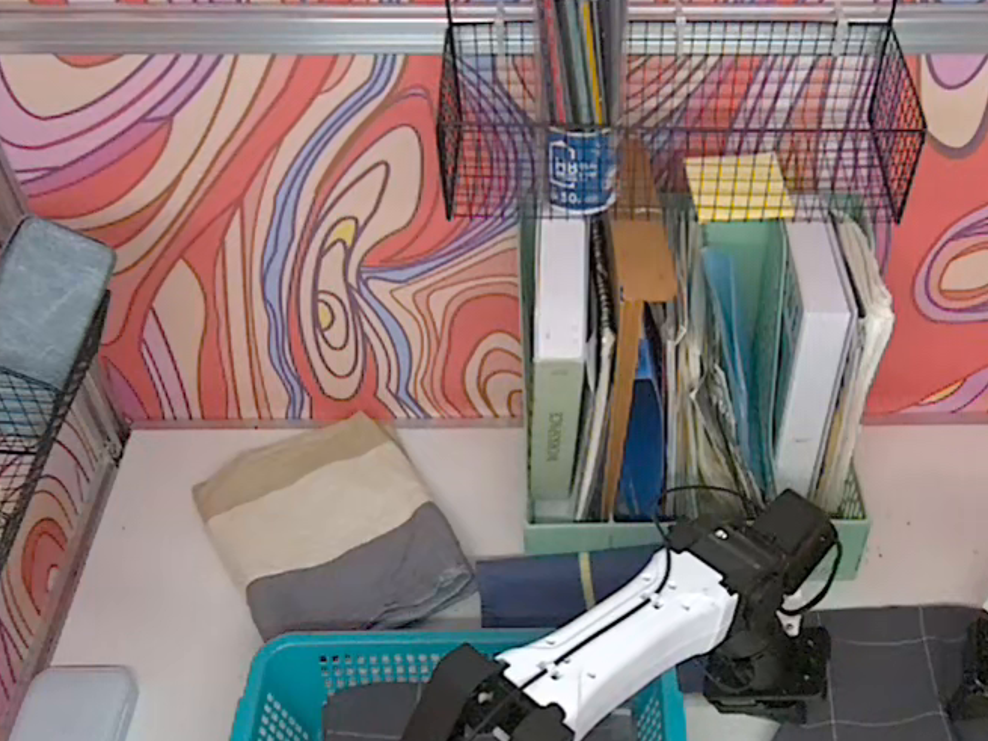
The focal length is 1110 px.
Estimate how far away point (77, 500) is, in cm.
120.8
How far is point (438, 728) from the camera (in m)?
0.645
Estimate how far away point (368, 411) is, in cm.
121.6
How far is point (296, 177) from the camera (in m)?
1.042
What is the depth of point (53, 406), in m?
0.796
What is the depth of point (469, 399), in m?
1.249
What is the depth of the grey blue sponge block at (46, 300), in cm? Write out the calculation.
Opposite edges: (10, 371), (81, 229)
Physical size ≈ 11.8 cm
Size in pixels = √((81 - 10)² + (371 - 229)²) = 159 px
Distance from the camera = focal length · physical size / size in pixels = 1110 · 11.8 / 159 = 82.4 cm
